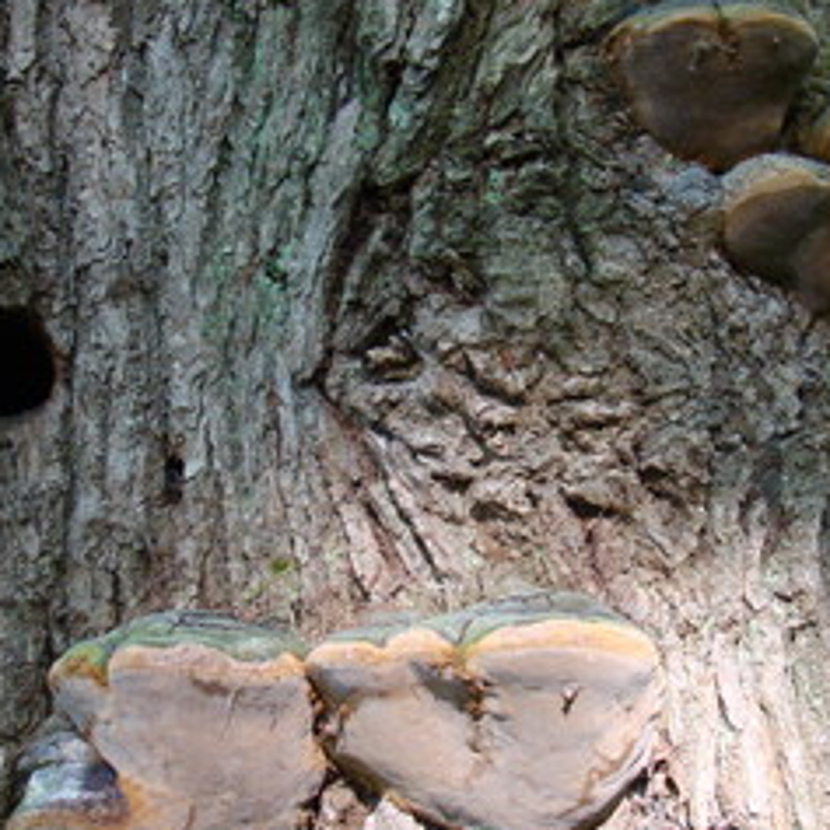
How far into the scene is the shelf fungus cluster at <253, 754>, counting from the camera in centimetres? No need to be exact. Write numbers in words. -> seventy-eight centimetres
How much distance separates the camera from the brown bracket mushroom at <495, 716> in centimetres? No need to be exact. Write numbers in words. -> seventy-eight centimetres
